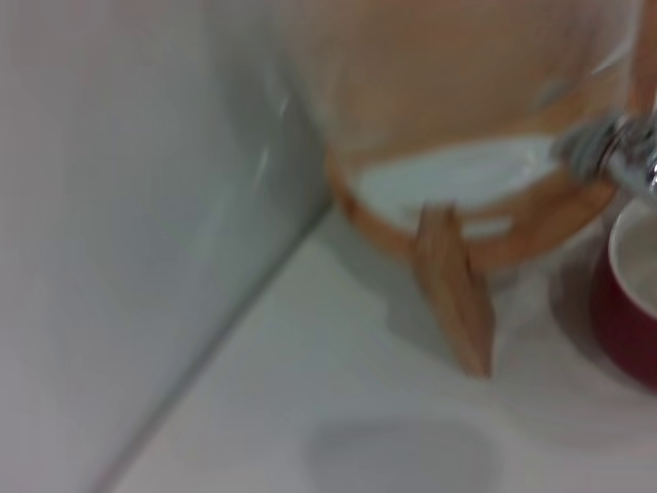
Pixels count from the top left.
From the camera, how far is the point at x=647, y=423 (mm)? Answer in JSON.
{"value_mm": 323}
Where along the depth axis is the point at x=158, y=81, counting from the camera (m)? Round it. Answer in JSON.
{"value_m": 0.31}
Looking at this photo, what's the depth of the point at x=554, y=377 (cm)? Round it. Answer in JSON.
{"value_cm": 35}
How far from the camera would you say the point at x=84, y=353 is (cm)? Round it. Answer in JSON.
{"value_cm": 37}
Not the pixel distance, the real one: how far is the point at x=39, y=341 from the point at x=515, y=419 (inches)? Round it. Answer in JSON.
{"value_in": 10}
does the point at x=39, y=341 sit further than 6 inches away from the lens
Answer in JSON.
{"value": true}
